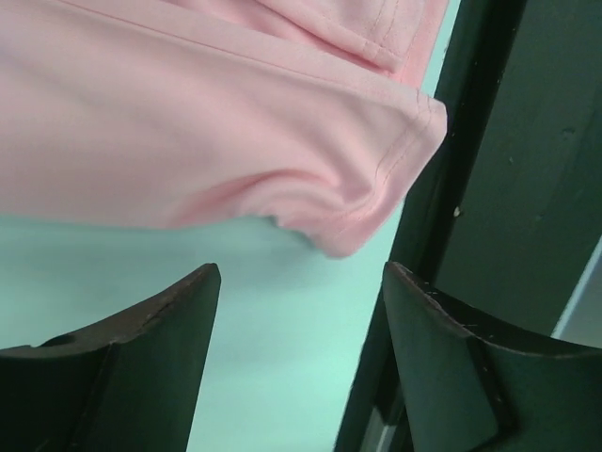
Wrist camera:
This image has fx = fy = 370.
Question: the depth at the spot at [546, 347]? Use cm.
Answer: 6.4 cm

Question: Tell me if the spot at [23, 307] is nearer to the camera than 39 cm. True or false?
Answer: true

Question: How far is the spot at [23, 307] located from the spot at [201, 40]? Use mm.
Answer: 152 mm

